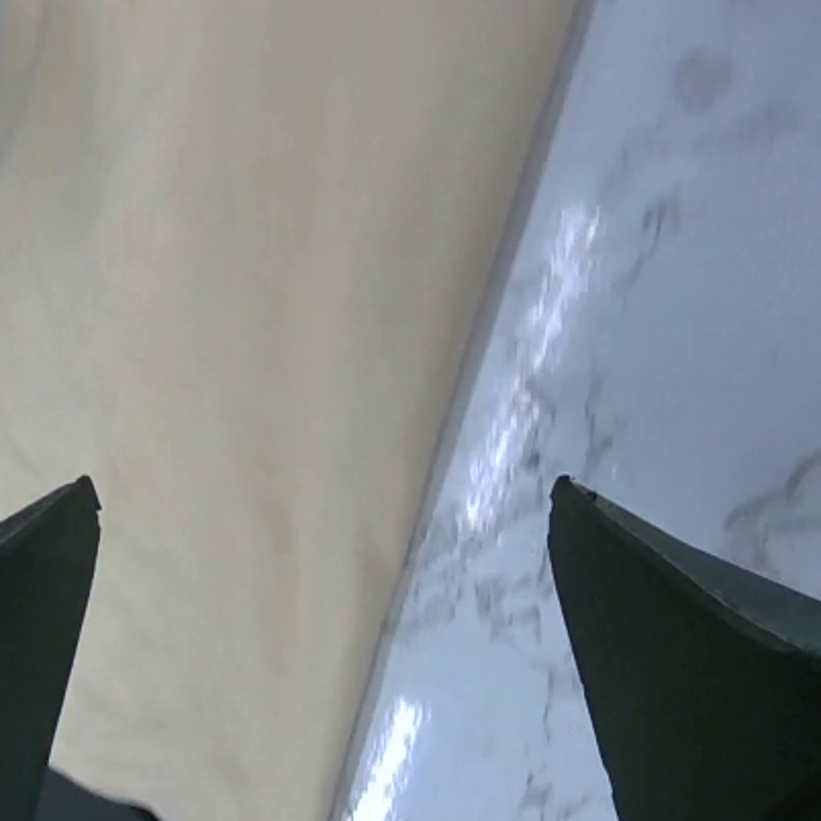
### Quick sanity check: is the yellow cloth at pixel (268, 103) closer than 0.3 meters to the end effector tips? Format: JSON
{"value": true}

